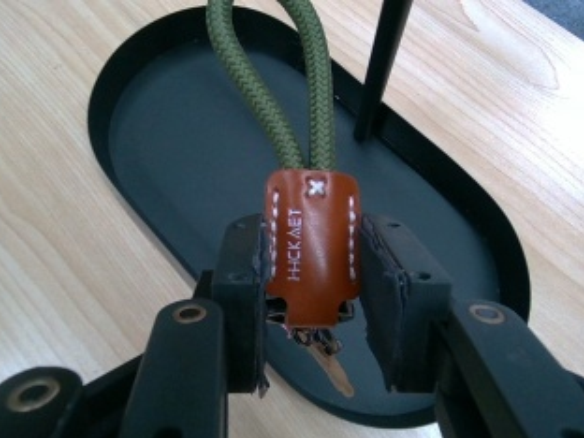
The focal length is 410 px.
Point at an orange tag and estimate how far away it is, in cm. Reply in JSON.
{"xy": [313, 212], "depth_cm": 9.9}
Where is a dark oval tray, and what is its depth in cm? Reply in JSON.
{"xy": [184, 152], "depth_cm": 27.6}
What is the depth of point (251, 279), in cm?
7.6
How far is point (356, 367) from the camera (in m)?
0.23
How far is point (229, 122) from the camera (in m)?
0.28
